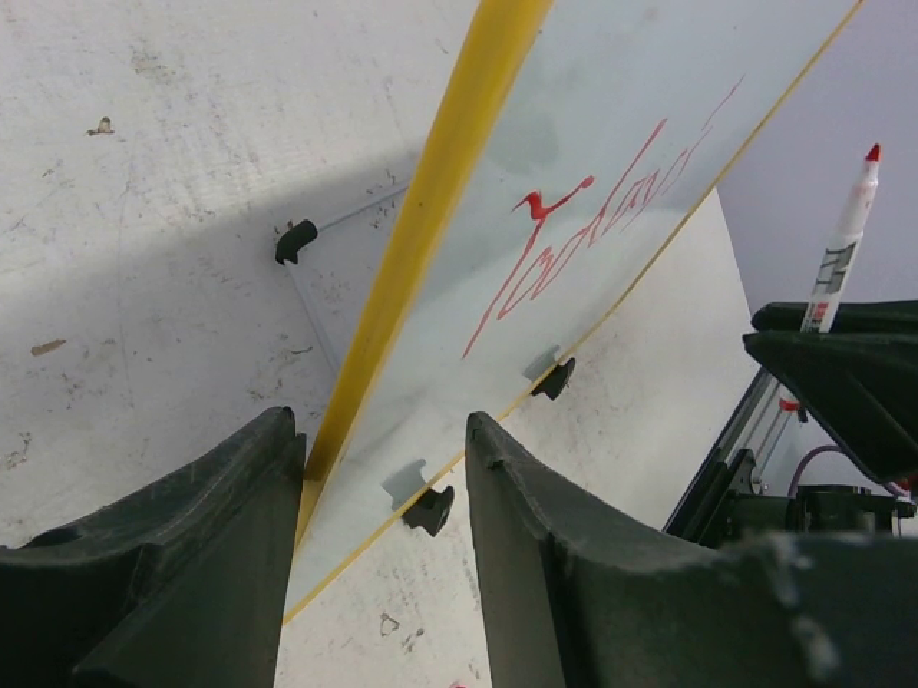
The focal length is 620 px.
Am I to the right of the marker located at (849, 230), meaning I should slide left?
No
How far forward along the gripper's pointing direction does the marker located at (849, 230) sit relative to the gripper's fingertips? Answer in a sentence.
Projected onto the approach axis, the distance from the fingertips to the marker located at (849, 230) comes to 9.9 cm.
